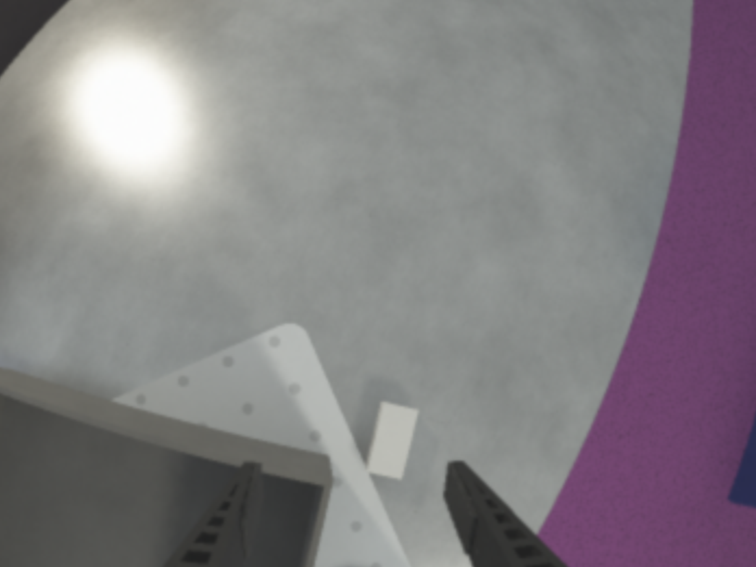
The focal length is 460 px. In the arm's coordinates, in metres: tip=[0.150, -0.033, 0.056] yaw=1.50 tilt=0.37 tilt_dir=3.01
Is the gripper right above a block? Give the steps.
Block: pixel (392, 439)
Where the gripper would land: (341, 449)
Gap right in the picture ≈ 0.030 m
Gap up in the picture ≈ 0.007 m
Picture right, in the arm's axes = (cos(yaw), sin(yaw)) = (cos(1.50), sin(1.50)) = (0.071, 0.997)
Picture up, in the arm's axes = (-sin(yaw), cos(yaw)) = (-0.997, 0.071)
Move = gap right × picture right + gap up × picture up = 0.030 × (0.071, 0.997) + 0.007 × (-0.997, 0.071) = (-0.005, 0.030) m
Goal = tip + move = (0.150, -0.033) + (-0.005, 0.030) = (0.145, -0.003) m
Length of the move = √((-0.005)² + 0.030²) = 0.030 m
Lined up (within 0.02 m)? 0.030 ≥ 0.02, so no
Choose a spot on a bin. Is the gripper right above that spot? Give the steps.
Bin: pixel (85, 544)
Where the gripper would land: (341, 449)
Gap right in the picture ≈ -0.171 m
Gap up in the picture ≈ -0.073 m
Picture right, in the arm's axes = (cos(yaw), sin(yaw)) = (cos(1.50), sin(1.50)) = (0.071, 0.997)
Picture up, in the arm's axes = (-sin(yaw), cos(yaw)) = (-0.997, 0.071)
Move = gap right × picture right + gap up × picture up = -0.171 × (0.071, 0.997) + (-0.073) × (-0.997, 0.071) = (0.061, -0.176) m
Goal = tip + move = (0.150, -0.033) + (0.061, -0.176) = (0.211, -0.209) m
Length of the move = √(0.061² + (-0.176)²) = 0.186 m
Lined up (within 0.02 m)? 0.186 ≥ 0.02, so no
